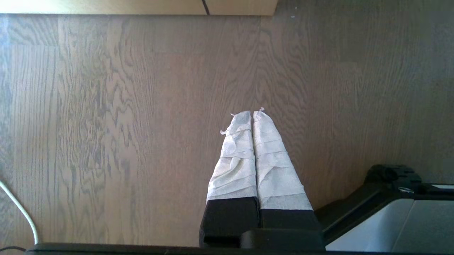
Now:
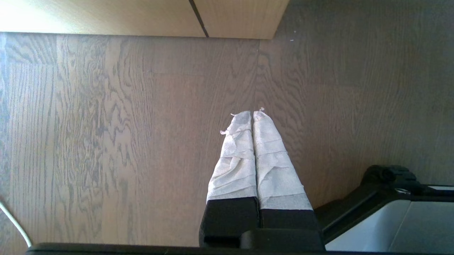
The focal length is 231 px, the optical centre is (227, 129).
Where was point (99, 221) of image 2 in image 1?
[102, 203]
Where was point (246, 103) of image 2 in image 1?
[248, 81]
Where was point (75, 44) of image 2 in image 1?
[76, 25]
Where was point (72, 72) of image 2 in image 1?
[74, 53]
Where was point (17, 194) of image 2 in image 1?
[21, 177]
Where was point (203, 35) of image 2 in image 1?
[203, 13]
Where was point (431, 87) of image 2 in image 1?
[436, 61]
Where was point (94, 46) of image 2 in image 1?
[95, 26]
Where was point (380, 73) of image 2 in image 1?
[383, 48]
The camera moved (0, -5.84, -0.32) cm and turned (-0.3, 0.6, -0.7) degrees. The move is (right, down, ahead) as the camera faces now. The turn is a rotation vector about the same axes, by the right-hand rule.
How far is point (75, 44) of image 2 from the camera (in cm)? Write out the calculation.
In image 1: (76, 25)
Lens distortion: small
With the camera's turn undone = (76, 25) rotated by (0.3, -0.6, 0.7) degrees = (73, 21)
Parallax in y = 21 − 44 = -23 px
Pixels from centre = 21 − 129 = -108 px
Depth = (focal length × move down − pixels from centre × move ahead) / parallax = (231 × (-5.84) − (-108) × (-0.32)) / (-23) = (-1349.04 − 34.56) / (-23) = -1383.6 / (-23) = 60.2 cm
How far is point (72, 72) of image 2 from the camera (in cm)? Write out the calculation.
In image 1: (74, 53)
Lens distortion: small
With the camera's turn undone = (74, 53) rotated by (0.3, -0.6, 0.7) degrees = (71, 49)
Parallax in y = 49 − 72 = -23 px
Pixels from centre = 49 − 129 = -80 px
Depth = (focal length × move down − pixels from centre × move ahead) / parallax = (231 × (-5.84) − (-80) × (-0.32)) / (-23) = (-1349.04 − 25.6) / (-23) = -1374.64 / (-23) = 59.8 cm
